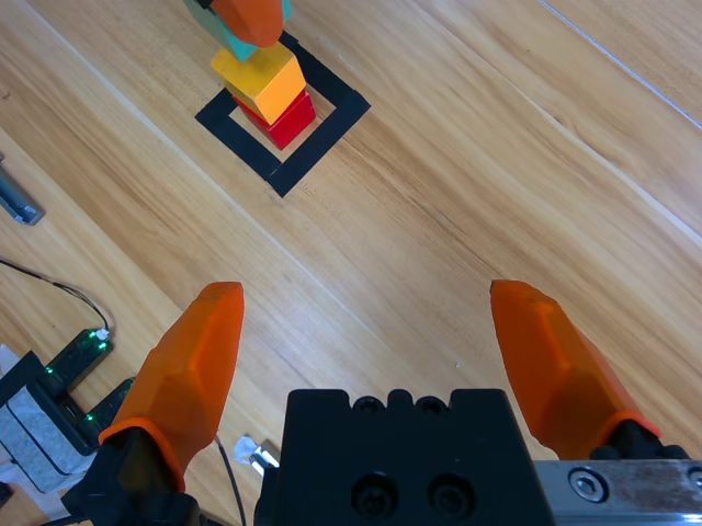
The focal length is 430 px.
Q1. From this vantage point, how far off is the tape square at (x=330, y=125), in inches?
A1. ~13.5 inches

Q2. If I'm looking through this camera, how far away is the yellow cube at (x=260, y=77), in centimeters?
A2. ~26.5 centimeters

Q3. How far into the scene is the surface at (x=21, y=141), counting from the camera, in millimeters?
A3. ~358 millimeters

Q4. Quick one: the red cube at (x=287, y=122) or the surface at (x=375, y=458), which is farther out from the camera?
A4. The red cube at (x=287, y=122)

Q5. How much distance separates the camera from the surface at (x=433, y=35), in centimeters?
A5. ~34.3 centimeters

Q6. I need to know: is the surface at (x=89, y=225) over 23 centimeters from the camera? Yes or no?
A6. Yes

